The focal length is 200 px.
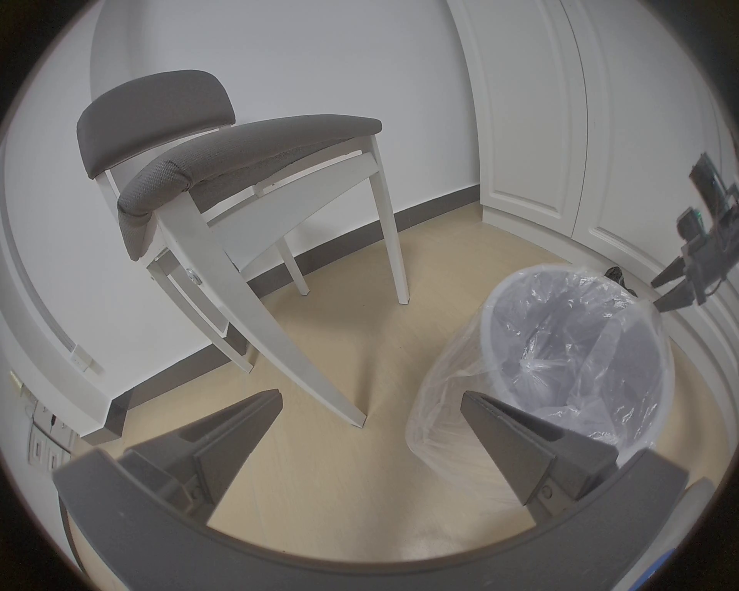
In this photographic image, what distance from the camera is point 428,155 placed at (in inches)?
29.08

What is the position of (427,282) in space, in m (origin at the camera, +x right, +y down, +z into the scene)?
(0.178, -0.040, 0.594)

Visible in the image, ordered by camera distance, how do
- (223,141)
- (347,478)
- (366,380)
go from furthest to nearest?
(366,380) → (347,478) → (223,141)

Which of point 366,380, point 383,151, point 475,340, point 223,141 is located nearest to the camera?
point 223,141

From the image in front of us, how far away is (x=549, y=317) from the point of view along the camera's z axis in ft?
0.68

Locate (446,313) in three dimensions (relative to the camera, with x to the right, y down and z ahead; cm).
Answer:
(20.0, 4.3, 49.3)

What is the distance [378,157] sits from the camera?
12.56 inches

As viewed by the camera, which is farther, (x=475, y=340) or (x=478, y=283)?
(x=478, y=283)

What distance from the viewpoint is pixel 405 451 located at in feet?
0.95

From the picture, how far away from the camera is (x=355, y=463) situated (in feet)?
0.96

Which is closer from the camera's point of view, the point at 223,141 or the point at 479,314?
the point at 223,141

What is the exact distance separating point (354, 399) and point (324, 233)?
0.62 metres

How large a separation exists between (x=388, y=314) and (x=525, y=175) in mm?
648

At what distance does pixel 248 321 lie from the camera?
140mm

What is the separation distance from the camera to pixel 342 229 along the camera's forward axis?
0.79 m

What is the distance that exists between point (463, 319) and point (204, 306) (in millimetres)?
705

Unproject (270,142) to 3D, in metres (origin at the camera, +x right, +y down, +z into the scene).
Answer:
(-0.068, -0.106, 0.107)

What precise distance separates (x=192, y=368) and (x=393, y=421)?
65.3 centimetres

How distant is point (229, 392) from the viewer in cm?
46.1

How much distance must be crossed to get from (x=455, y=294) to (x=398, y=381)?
0.29 m

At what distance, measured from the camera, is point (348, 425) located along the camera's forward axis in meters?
0.35

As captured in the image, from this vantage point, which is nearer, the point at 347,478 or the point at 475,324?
the point at 475,324

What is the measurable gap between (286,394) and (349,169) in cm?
48.1
